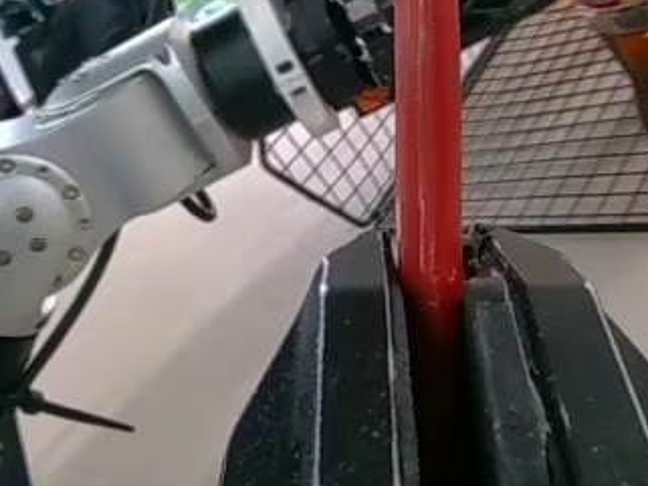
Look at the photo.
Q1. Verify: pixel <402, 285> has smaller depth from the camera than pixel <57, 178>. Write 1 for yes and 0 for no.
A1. 1

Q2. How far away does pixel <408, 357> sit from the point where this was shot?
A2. About 6.9cm

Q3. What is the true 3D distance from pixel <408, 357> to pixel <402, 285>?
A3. About 1.1cm

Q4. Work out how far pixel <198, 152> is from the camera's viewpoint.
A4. About 28.9cm

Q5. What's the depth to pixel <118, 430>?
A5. About 43.0cm

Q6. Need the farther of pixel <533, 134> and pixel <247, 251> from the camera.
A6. Pixel <247, 251>

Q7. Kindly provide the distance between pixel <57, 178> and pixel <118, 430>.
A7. About 19.4cm

